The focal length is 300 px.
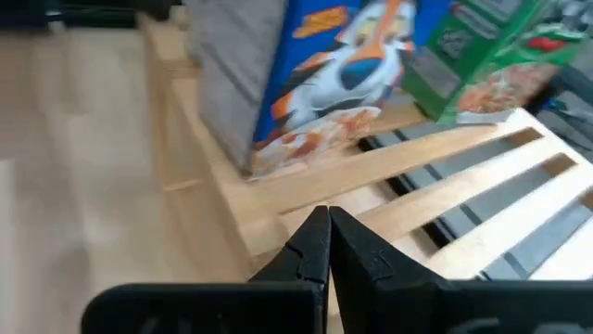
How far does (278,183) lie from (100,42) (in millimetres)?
384

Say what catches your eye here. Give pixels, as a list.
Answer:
- green box [482, 56]
- blue box [323, 75]

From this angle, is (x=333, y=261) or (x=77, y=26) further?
(x=77, y=26)

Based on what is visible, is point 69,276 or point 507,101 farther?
point 69,276

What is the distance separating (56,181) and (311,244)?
279 millimetres

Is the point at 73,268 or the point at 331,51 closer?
the point at 331,51

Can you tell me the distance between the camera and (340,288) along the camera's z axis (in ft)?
0.280

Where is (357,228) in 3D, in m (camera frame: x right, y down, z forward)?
(0.015, 0.017, 0.085)

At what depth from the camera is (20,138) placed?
26.9 cm

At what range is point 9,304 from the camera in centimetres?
19.8

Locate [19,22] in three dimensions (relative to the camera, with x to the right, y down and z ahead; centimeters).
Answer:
(-33.4, -17.0, 35.3)

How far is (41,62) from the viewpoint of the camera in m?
0.329

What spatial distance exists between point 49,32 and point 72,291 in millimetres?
324

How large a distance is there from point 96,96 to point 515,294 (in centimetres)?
39.1

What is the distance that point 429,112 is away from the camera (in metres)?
0.183

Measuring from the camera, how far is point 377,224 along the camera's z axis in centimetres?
13.2

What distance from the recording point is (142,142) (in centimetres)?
30.5

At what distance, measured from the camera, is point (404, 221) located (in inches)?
5.42
